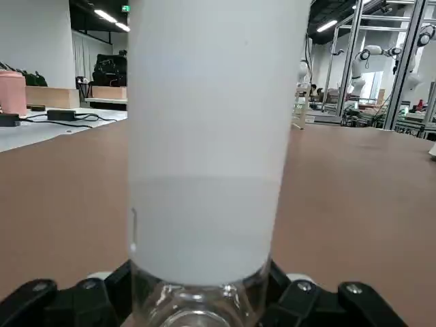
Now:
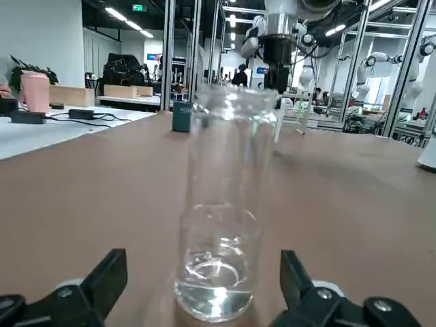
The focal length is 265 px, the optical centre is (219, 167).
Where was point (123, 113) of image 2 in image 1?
[109, 113]
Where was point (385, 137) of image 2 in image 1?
[388, 130]
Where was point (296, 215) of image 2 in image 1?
[302, 223]
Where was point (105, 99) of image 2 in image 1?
[94, 101]
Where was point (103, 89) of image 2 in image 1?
[92, 91]
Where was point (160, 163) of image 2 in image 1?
hidden
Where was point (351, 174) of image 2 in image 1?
[358, 169]
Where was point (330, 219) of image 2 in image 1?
[345, 226]
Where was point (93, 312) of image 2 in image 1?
on the gripper
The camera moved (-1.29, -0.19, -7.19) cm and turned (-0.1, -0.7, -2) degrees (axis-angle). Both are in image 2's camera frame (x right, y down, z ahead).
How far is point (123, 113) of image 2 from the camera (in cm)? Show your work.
Same point in image 1: (109, 113)
Lens distortion: small
Without the rotation = (109, 113) rotated by (0.1, 0.7, 2) degrees = (115, 109)
Shift in x = 115 - 123 = -8 px, too small to triangulate
Depth ≈ 125.6 cm
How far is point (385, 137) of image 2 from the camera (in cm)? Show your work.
Same point in image 1: (388, 130)
Lens distortion: small
Without the rotation = (388, 130) rotated by (0.1, 0.7, 2) degrees = (394, 135)
Shift in x = 394 - 385 = 9 px, too small to triangulate
Depth ≈ 132.8 cm
